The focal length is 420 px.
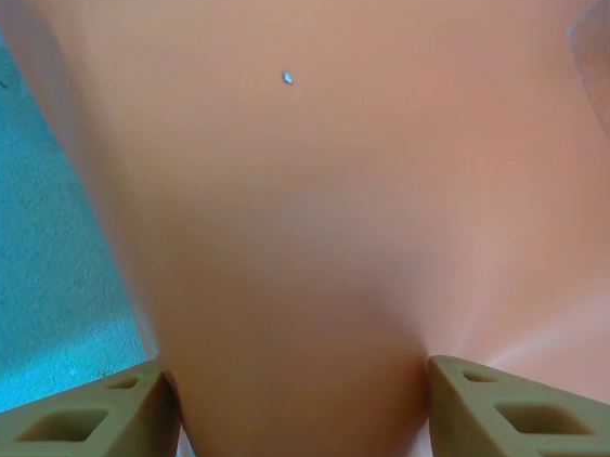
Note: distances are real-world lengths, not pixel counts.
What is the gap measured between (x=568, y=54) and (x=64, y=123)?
13.4 cm

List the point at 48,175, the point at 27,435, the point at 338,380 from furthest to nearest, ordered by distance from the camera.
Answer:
1. the point at 48,175
2. the point at 338,380
3. the point at 27,435

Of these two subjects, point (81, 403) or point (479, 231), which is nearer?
point (81, 403)

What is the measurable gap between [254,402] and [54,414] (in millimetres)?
35

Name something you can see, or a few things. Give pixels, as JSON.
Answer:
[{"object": "paper", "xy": [310, 216]}]

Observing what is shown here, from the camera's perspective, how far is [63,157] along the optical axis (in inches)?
4.38

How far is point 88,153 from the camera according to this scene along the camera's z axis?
108 millimetres

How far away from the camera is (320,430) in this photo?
0.09m

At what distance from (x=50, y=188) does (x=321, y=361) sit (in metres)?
0.08

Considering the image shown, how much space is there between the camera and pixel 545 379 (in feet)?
0.39

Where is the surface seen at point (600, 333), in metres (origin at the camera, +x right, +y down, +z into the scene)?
(0.084, 0.030, 0.121)

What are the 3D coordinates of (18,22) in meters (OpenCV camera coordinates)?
(-0.072, -0.052, 0.102)

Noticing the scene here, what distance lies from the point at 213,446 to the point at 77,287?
6.0 centimetres

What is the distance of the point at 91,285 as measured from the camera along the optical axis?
0.381 feet

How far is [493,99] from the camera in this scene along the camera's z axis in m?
0.11

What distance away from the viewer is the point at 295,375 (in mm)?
85

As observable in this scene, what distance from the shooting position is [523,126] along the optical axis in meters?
0.11

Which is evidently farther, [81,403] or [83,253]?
[83,253]
